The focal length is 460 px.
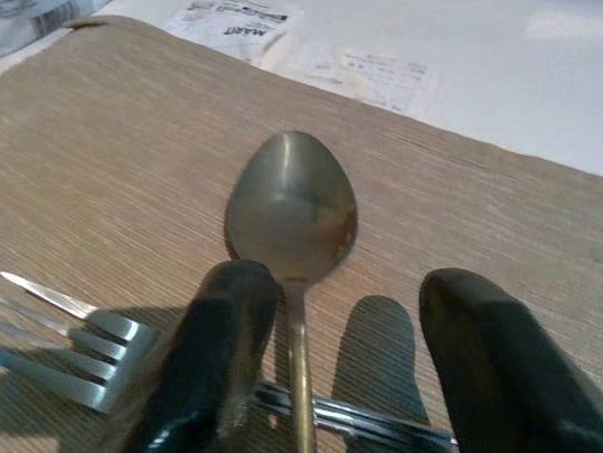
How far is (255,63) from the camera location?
22.0 centimetres

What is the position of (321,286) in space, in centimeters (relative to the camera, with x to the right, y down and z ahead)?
(0.6, 1.9, 13.9)

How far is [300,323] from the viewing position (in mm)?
134

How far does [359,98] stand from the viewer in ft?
0.649

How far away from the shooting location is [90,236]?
0.161 metres

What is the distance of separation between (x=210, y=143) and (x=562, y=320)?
13.8 cm

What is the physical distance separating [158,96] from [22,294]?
0.340 feet

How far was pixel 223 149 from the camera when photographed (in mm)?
182

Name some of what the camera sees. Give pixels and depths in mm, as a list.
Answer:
- spoon (290, 214): 155 mm
- paper slips (235, 19): 248 mm
- fork (53, 348): 135 mm

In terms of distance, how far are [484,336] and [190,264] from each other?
0.101m

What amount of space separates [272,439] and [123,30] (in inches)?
8.76

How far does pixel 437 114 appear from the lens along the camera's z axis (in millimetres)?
188

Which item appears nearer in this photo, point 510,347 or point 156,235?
point 510,347

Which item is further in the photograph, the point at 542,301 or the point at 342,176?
the point at 342,176

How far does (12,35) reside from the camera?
0.797ft

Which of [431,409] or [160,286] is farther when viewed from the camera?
[160,286]

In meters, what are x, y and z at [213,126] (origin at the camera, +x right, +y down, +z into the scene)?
(-0.037, -0.041, 0.191)

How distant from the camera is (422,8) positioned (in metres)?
0.239
